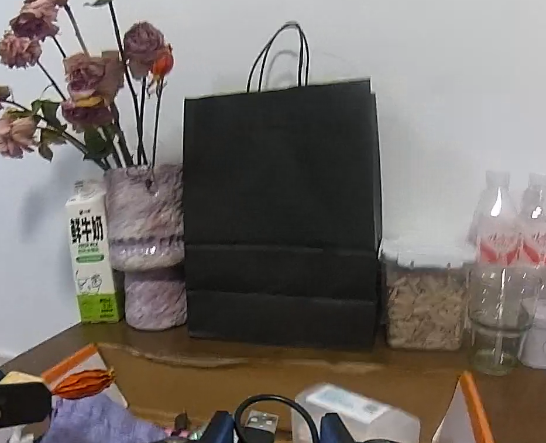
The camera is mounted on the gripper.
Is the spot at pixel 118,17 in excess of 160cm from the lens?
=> No
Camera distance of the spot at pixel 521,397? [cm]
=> The camera is 36.6cm from the spot at pixel 521,397.
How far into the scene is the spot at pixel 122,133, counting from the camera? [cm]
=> 56.5cm or so.
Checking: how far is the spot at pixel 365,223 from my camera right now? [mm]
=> 499mm.
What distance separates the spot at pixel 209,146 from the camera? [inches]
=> Somewhere near 22.3in.
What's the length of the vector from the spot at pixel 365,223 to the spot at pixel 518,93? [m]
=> The distance is about 0.305m.
